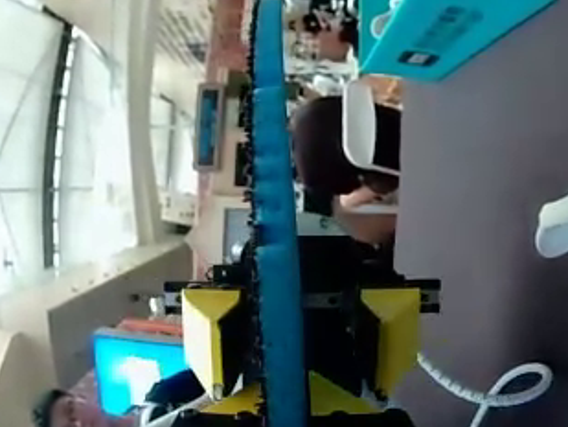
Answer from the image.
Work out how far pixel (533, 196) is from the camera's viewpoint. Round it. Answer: Roughly 0.3 metres.
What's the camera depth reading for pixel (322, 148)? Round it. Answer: Roughly 1.8 metres.
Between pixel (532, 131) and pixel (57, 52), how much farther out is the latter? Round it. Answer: Roughly 6.5 metres.
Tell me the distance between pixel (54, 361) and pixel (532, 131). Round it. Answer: Roughly 7.0 metres.
